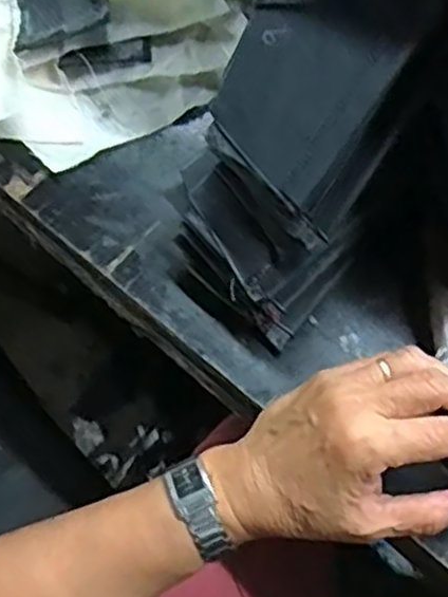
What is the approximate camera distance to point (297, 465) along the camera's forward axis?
0.356 meters

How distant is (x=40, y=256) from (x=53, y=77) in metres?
1.250

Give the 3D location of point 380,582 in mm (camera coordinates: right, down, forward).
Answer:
(225, 408, 1008)

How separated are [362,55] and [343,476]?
20.2cm

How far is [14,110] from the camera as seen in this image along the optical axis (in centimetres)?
50.0

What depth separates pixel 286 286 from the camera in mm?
414

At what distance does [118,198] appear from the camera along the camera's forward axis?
1.597 feet

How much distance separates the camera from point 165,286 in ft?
1.496

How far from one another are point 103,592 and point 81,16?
1.173ft

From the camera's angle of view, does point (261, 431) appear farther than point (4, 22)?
No

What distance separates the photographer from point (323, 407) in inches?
14.07

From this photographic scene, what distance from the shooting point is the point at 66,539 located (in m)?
0.383

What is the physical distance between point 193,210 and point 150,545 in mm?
184

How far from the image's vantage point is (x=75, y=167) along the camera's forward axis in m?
0.501

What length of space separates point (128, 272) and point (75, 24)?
0.169 meters

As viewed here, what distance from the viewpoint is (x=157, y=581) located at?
376 millimetres

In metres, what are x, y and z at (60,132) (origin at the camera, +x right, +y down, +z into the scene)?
(-0.107, -0.109, 0.508)

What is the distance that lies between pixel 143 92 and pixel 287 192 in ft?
0.599

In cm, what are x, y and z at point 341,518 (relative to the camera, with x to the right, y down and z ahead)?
(5.8, 10.9, 35.0)
